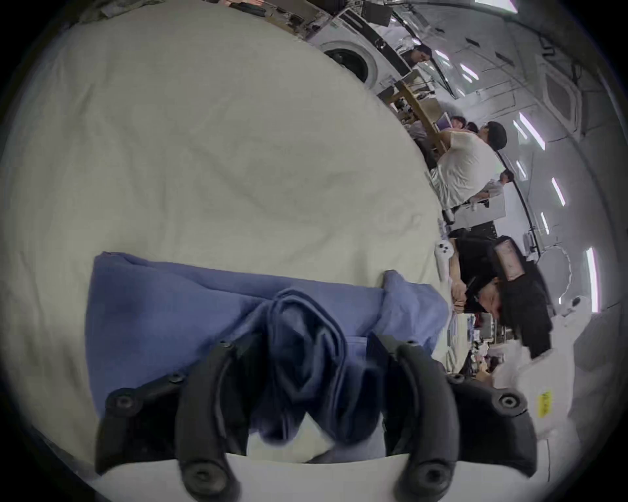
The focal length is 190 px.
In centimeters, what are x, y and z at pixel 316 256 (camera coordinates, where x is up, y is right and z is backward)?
(-0.5, 0.2, -18.7)

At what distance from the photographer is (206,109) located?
131mm

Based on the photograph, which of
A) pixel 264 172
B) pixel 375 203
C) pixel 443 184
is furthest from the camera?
pixel 443 184

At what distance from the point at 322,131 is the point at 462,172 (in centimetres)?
132.0

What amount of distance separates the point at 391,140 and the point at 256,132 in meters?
0.514

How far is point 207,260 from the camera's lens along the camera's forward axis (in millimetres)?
118

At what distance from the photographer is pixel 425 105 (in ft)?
3.829

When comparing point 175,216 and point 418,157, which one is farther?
point 418,157

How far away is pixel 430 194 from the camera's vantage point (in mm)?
698

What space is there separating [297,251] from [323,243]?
0.119ft

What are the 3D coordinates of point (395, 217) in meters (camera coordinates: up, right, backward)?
(0.067, 0.159, -0.341)

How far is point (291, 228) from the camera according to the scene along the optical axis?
17.4cm

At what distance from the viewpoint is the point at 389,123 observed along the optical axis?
1.949ft

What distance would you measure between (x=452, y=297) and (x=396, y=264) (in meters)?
0.563

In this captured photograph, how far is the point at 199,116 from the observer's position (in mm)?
126

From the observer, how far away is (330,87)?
33.1 centimetres

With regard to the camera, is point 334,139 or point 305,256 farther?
point 334,139

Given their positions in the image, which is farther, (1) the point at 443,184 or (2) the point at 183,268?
(1) the point at 443,184

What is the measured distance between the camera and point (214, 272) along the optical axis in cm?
11.9

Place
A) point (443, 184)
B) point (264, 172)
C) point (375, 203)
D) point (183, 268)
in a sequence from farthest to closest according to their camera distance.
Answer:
point (443, 184) → point (375, 203) → point (264, 172) → point (183, 268)

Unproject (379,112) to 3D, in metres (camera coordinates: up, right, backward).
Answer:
(0.531, 0.247, -0.552)

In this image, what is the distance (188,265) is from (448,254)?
63.6cm

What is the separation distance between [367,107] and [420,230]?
428 millimetres
